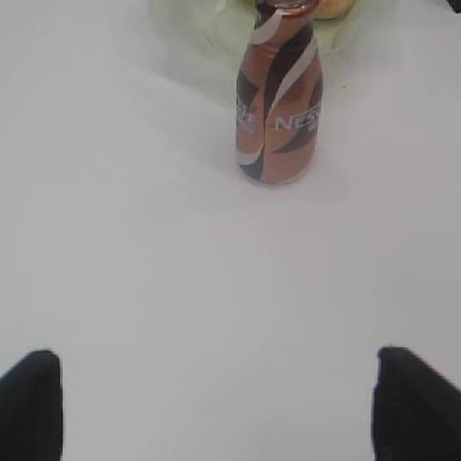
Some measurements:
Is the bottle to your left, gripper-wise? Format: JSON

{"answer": false}

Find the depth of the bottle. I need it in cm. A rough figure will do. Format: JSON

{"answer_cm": 39}

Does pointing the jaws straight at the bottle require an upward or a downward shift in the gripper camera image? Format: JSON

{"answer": "up"}

